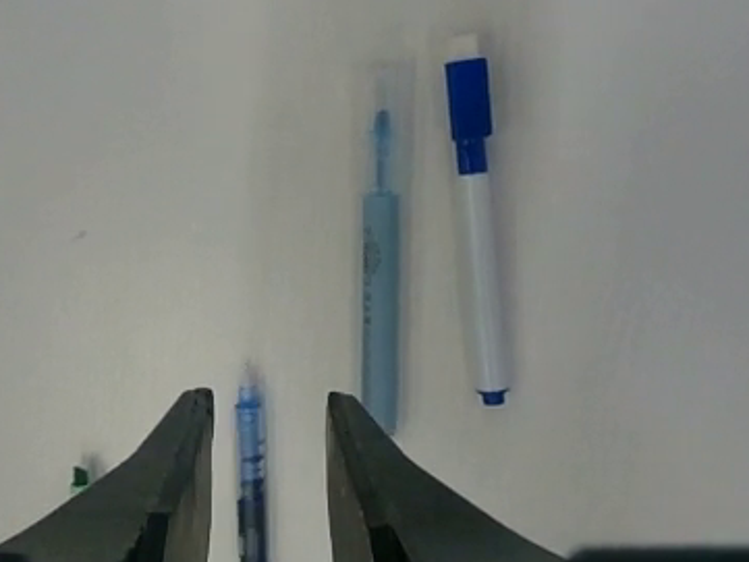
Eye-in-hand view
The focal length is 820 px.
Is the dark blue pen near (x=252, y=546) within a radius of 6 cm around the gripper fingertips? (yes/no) no
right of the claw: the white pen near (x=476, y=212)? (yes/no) yes
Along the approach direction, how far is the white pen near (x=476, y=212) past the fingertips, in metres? approximately 0.097 m
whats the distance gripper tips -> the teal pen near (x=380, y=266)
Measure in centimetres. approximately 11.1 cm
